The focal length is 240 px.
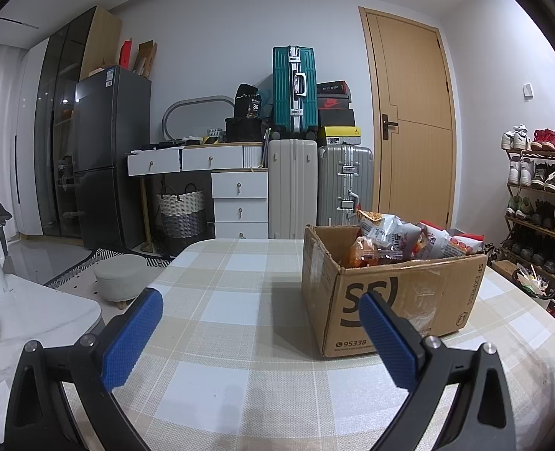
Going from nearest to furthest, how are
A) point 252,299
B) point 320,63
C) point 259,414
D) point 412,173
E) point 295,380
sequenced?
point 259,414
point 295,380
point 252,299
point 320,63
point 412,173

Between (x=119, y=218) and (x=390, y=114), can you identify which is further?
(x=390, y=114)

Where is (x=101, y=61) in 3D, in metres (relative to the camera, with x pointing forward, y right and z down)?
(1.199, -1.437, -1.381)

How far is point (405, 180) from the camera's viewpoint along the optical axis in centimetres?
185.9

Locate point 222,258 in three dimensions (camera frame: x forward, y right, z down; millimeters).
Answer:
(444, -105, 62)

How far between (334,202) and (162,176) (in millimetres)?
1157

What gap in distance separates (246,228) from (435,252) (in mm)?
1280

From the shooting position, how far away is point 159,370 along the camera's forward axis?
17.1 centimetres

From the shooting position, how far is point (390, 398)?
141 mm

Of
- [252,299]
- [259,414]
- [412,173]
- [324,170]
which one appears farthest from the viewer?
[412,173]

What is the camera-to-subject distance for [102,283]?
2.680 feet

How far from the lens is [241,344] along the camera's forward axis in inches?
8.65

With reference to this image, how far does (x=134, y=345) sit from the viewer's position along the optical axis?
69 millimetres

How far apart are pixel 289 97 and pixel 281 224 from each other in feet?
2.54

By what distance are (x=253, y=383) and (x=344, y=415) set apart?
0.08 m

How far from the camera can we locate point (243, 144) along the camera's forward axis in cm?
132.9

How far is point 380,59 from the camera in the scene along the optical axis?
1571mm

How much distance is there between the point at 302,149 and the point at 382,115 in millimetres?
970

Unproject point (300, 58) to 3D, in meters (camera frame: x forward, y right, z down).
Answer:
(1.227, 0.164, -1.041)

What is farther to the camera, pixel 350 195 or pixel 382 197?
pixel 382 197

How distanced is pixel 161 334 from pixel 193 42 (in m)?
2.12

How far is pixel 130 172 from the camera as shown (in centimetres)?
129.2

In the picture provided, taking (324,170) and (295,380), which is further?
(324,170)
